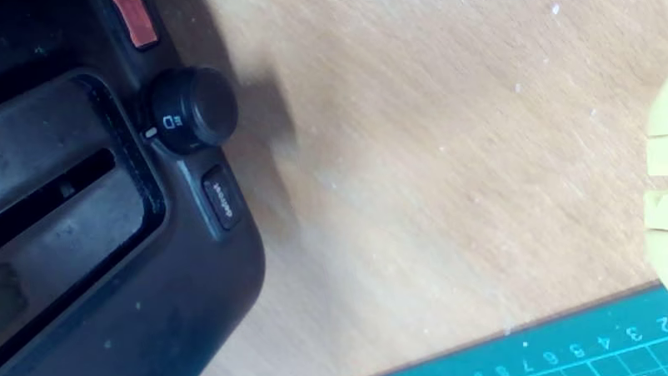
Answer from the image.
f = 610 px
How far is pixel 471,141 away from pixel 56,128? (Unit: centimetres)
16.7 centimetres

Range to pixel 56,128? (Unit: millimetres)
211 millimetres

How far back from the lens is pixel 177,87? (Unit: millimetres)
246 millimetres

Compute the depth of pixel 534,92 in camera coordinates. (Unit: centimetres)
25.4 centimetres

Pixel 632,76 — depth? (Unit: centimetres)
23.7 centimetres

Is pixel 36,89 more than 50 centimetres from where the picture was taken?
No

